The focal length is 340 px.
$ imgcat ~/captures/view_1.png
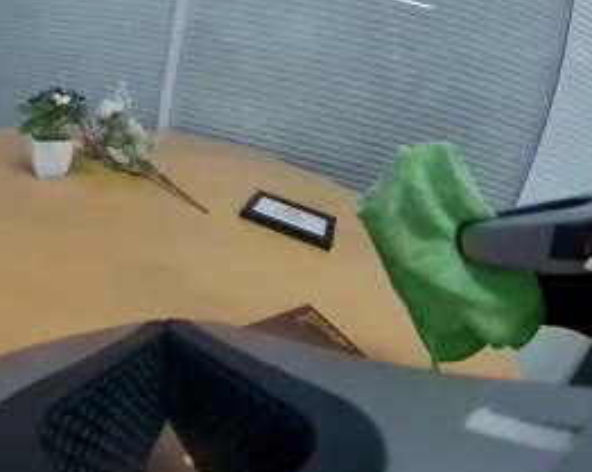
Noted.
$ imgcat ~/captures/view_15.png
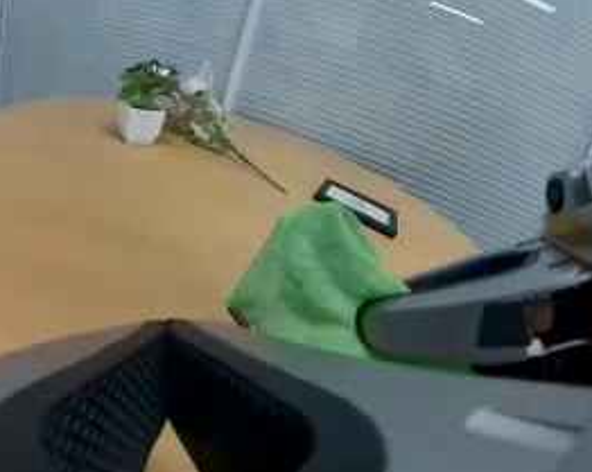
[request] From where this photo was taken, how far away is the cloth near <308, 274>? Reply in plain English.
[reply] In this image, the depth of the cloth near <308, 274> is roughly 17.6 cm.
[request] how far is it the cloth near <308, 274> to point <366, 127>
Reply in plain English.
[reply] The distance from the cloth near <308, 274> to point <366, 127> is 89.7 cm.
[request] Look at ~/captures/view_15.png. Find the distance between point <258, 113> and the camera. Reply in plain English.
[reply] Looking through the camera, point <258, 113> is about 99.1 cm away.
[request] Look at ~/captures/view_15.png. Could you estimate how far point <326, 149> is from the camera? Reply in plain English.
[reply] From the look of it, point <326, 149> is 97.4 cm from the camera.
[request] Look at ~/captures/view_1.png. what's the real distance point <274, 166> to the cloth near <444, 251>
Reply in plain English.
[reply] The direct distance between point <274, 166> and the cloth near <444, 251> works out to 66.4 cm.
